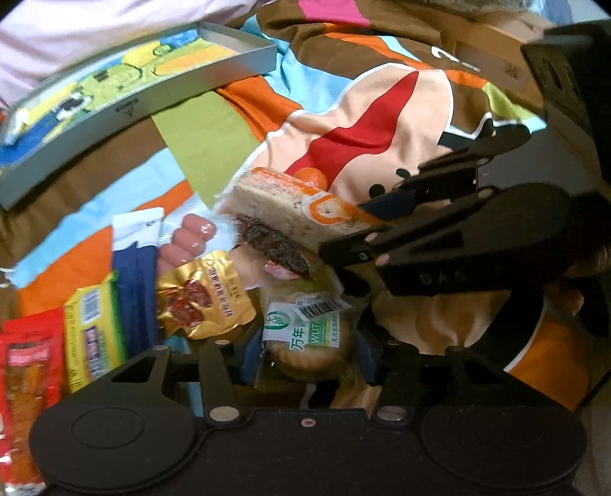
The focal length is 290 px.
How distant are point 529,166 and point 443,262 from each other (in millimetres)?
68

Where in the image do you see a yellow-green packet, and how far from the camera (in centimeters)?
(94, 328), 13.1 centimeters

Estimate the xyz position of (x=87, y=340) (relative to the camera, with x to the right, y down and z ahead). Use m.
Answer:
(-0.132, 0.047, 0.128)

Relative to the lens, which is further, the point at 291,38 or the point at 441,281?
the point at 291,38

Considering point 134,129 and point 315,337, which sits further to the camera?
point 134,129

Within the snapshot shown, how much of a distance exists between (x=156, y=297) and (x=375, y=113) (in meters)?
0.265

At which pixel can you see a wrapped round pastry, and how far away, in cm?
[309,348], 12.9 cm

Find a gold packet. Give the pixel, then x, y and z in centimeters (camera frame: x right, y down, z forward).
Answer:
[206,298], at (-7.0, 2.4, 18.6)

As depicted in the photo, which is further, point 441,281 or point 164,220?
point 164,220

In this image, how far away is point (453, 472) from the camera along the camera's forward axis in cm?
3.7

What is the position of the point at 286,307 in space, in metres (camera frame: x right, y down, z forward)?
(-0.011, 0.023, 0.145)

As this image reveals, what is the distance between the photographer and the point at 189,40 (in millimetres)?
338

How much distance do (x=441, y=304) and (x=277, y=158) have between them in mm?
187

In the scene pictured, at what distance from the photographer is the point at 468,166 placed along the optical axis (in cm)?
13.6

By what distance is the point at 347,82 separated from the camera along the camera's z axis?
10.94 inches

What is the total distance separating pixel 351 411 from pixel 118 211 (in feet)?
0.756

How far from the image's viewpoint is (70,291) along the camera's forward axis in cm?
16.1

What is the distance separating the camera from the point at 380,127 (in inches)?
10.20

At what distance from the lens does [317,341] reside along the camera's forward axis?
0.431 feet

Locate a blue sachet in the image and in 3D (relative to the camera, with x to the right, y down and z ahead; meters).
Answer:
[136, 267], at (-0.118, 0.003, 0.171)

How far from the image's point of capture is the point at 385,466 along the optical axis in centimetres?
4.3
